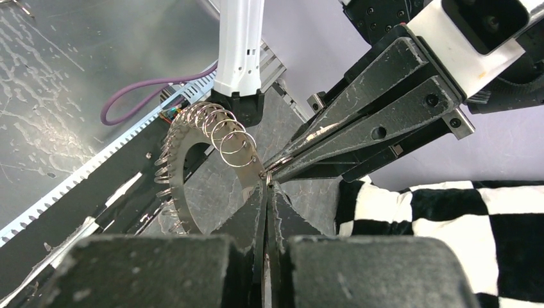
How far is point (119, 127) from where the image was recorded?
45.6 cm

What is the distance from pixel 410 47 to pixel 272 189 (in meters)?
0.112

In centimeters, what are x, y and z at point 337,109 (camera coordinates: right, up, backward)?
(4.2, 2.8, -17.2)

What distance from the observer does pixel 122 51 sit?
49.4 cm

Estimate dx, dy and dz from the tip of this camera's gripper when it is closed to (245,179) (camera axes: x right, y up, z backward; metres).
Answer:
(-0.014, 0.002, -0.021)

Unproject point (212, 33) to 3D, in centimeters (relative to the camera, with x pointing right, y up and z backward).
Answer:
(-13.3, 27.9, -63.3)

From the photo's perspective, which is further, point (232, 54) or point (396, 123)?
point (232, 54)

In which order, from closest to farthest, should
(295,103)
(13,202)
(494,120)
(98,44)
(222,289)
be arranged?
(222,289)
(13,202)
(98,44)
(494,120)
(295,103)

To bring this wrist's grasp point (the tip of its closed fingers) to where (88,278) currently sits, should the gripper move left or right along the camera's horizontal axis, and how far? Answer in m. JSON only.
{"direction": "left", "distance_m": 0.019}

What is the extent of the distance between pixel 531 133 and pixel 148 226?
0.774 meters

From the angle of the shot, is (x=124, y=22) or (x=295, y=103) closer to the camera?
(x=124, y=22)

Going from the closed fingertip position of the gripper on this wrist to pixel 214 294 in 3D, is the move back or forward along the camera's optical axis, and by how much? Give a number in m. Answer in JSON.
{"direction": "back", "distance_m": 0.118}

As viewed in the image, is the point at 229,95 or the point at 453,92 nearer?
the point at 453,92

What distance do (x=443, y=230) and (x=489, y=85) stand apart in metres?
0.464

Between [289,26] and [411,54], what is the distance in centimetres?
57.8

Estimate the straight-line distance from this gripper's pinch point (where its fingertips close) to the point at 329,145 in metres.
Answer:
0.049

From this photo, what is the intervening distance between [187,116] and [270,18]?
22.62 inches

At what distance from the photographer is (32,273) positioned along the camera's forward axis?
34.5 centimetres

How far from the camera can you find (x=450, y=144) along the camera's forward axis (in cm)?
67.8

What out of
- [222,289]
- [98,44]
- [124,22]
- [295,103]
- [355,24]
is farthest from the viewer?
[295,103]

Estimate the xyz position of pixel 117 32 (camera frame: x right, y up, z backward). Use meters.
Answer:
(-0.277, 0.221, -0.497)

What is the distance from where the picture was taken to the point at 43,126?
39.3 centimetres

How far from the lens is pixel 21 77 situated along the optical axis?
394mm

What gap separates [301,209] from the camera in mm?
646

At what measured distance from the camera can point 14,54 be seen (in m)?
0.397

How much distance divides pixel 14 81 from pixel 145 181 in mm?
225

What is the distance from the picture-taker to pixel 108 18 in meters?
0.494
